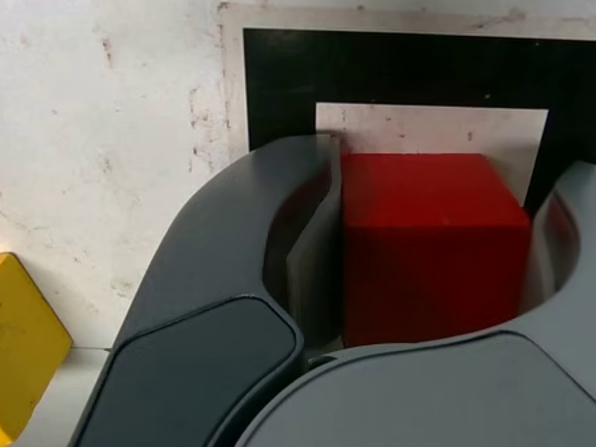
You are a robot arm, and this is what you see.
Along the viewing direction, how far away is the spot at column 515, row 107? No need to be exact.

Close to 5 inches.

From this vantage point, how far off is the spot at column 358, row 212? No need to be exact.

4 inches.

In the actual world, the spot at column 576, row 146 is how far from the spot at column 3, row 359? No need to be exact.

They're about 7 inches apart.

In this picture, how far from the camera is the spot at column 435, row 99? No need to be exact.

Estimated at 5 inches.

